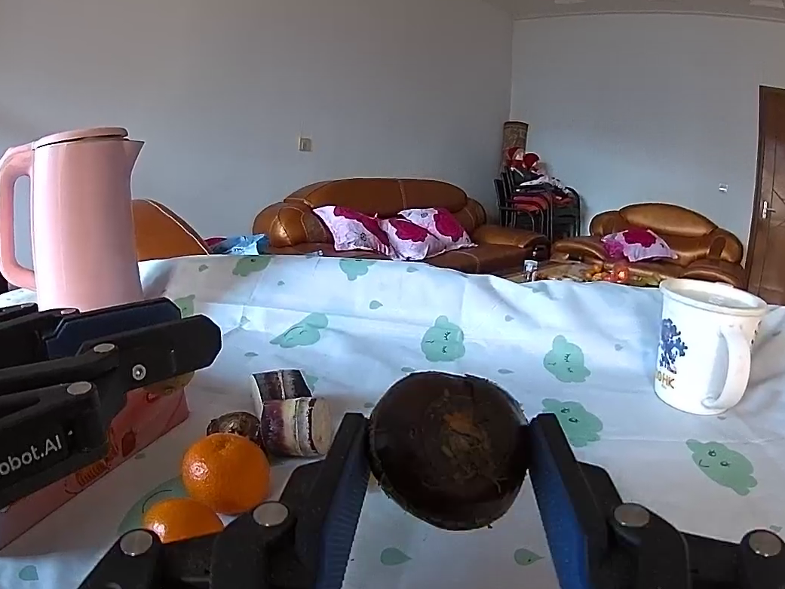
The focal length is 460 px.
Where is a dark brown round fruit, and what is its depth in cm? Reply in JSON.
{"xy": [447, 438], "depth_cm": 10.7}
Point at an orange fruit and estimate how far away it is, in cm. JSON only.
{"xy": [225, 469], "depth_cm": 20.0}
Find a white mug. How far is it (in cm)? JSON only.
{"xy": [711, 322], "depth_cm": 31.4}
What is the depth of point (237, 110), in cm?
245.6
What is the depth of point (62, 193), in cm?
34.7
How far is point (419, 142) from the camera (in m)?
3.734
